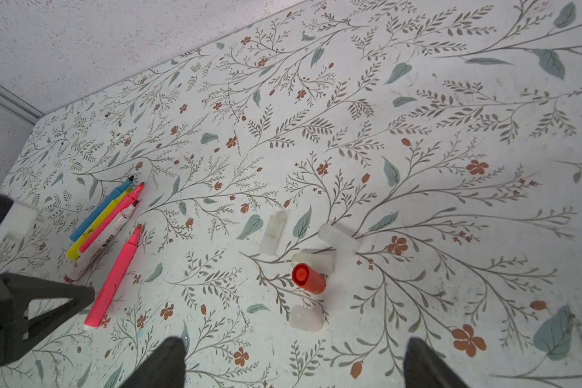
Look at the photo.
Sharing only one half of the picture, left or right, which half would mostly show the blue pen at <119, 190>?
[A] left [B] right
A
A hand reaching in from which edge of the photo is less likely to knock the pink pen at <113, 281>, left or right?
[A] left [B] right
B
Is the blue pen at <119, 190> neither right of the centre nor in the exact middle of the photo?
[A] yes [B] no
A
As the wrist camera sees it, which direction, left or right, brings the gripper toward contact with the pink pen at <113, 281>?
[A] right [B] left
B
